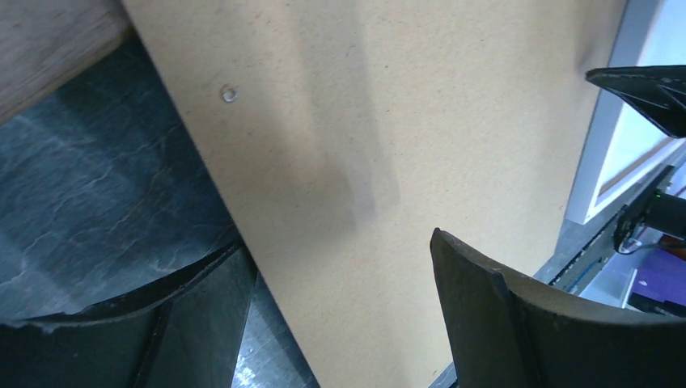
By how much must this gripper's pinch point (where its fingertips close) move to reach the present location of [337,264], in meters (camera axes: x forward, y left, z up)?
(0.020, 0.003, -0.015)

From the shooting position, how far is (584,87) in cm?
26.7

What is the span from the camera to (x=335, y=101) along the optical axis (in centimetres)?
12.8

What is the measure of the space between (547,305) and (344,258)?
0.353 feet

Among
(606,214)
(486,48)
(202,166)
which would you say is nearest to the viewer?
(202,166)

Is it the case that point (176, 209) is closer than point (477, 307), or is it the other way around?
point (477, 307)

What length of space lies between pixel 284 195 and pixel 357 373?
152 millimetres

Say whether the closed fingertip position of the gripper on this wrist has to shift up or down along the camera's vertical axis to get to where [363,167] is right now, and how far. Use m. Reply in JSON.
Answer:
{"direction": "up", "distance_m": 0.030}

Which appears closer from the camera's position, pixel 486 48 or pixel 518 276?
pixel 518 276

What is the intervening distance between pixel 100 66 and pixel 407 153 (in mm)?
121

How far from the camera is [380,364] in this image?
242 mm

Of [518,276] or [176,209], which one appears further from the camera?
[176,209]

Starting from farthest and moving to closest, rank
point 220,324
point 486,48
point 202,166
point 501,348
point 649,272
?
point 649,272
point 486,48
point 202,166
point 220,324
point 501,348

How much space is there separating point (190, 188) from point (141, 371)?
75 mm

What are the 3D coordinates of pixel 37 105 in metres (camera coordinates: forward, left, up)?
(0.095, 0.085, 0.025)

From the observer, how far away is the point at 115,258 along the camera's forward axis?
122 millimetres

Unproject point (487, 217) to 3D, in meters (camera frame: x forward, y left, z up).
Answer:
(0.253, -0.100, -0.016)

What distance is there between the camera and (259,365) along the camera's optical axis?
186 mm

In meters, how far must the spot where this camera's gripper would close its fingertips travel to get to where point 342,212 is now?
0.013

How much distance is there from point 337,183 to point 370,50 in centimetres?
5.3

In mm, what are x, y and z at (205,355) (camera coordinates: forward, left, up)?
(95, 39, -44)

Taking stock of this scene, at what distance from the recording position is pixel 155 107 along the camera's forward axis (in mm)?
111

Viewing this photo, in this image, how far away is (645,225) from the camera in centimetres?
59.7

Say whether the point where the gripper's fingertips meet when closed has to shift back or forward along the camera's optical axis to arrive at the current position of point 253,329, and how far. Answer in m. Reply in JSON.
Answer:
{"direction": "forward", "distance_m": 0.024}

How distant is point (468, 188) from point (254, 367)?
0.160 meters

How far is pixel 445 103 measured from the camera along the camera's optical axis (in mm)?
169

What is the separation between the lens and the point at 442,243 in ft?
0.436
